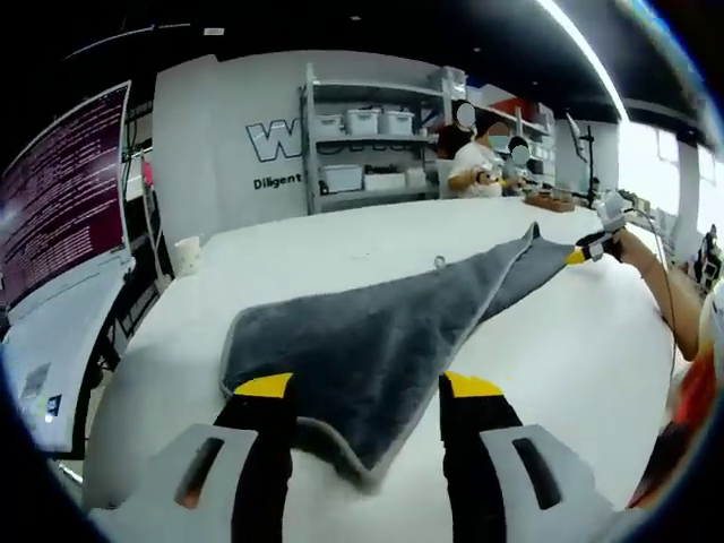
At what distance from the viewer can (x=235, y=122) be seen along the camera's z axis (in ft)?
6.294

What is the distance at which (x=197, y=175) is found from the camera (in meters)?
1.851

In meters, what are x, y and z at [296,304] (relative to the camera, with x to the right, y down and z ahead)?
(-0.098, 0.047, 0.326)

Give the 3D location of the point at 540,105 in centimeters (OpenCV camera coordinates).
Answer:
(372.8, -356.4, 318.2)

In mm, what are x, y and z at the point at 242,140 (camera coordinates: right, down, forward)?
(-1327, -1394, 2037)

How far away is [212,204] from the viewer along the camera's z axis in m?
2.020

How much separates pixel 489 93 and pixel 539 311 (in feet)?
15.652

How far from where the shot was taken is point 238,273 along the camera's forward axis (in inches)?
18.85

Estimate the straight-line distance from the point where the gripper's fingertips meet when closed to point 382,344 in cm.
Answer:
11.9

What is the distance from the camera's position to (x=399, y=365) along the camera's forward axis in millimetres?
211

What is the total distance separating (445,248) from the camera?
53.0 cm

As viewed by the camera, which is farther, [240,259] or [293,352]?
[240,259]

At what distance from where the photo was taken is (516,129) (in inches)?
113.65

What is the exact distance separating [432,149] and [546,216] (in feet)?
7.892

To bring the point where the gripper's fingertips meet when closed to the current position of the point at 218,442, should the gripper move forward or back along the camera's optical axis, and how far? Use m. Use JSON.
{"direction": "back", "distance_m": 0.070}

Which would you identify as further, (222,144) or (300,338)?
(222,144)

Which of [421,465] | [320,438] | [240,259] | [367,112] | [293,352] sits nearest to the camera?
[421,465]

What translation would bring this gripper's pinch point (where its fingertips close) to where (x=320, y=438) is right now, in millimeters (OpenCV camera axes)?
(-33, 77, 25)

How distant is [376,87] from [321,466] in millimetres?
2636

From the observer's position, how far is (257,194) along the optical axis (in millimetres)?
2319

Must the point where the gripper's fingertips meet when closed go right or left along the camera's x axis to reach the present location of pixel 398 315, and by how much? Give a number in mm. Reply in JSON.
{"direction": "right", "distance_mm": 41}

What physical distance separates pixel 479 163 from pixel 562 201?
632mm

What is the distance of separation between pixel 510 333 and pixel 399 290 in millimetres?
170

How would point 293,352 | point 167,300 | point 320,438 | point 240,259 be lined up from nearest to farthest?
point 320,438 → point 293,352 → point 167,300 → point 240,259

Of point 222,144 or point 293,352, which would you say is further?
point 222,144

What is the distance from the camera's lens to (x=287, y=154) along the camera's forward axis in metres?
2.306

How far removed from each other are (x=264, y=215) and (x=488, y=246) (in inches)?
96.05
